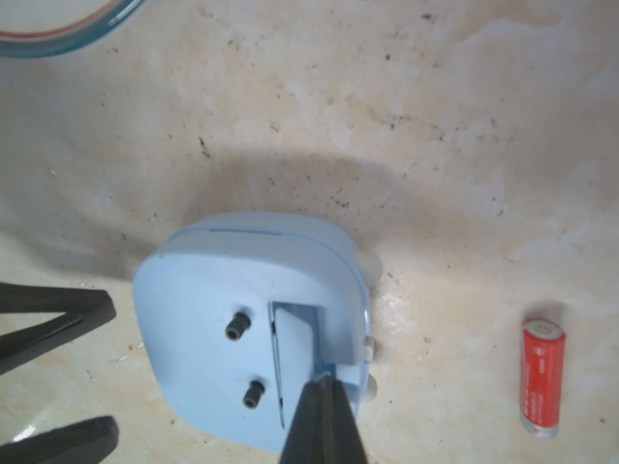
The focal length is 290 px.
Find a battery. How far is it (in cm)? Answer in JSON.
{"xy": [542, 341], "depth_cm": 11.0}
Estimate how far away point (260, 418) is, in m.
0.11
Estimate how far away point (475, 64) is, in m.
0.09
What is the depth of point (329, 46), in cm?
10.2
